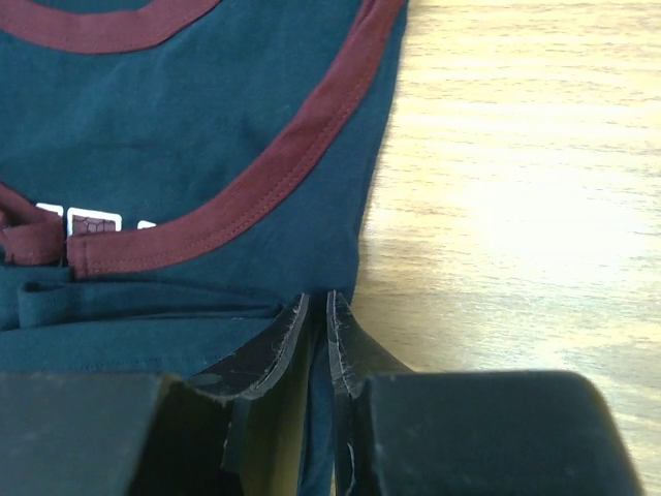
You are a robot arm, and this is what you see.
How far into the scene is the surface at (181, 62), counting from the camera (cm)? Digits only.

16

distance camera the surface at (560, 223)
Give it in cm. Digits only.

15

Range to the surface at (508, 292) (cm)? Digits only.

16

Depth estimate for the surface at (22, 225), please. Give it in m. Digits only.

0.16

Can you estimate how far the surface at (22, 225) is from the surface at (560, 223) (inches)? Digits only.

8

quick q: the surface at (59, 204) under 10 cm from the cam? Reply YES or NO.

NO

